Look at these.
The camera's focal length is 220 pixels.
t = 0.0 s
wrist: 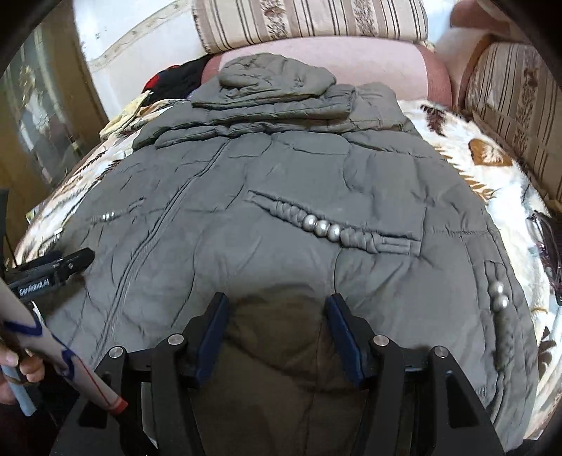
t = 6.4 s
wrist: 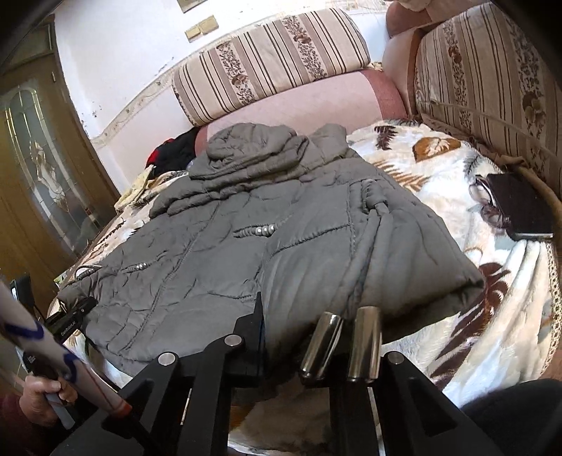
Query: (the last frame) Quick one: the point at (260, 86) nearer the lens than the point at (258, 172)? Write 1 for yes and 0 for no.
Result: 0
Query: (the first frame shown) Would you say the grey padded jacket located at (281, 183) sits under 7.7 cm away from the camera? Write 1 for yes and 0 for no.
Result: 0
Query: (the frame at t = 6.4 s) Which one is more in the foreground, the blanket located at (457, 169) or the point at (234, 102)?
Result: blanket located at (457, 169)
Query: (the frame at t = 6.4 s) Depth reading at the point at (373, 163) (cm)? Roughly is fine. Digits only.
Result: 36
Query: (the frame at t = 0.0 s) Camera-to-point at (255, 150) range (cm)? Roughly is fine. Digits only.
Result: 23
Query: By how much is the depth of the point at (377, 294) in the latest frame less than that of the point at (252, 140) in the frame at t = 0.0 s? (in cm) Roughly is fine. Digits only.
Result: 18
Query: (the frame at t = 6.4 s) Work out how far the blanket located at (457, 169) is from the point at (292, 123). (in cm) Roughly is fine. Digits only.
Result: 53
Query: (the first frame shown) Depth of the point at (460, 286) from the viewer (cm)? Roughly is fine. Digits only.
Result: 9
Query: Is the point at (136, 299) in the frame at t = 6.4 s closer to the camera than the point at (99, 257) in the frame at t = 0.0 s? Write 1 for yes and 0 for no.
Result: 0
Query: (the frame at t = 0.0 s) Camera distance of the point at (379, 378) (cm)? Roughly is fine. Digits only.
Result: 5
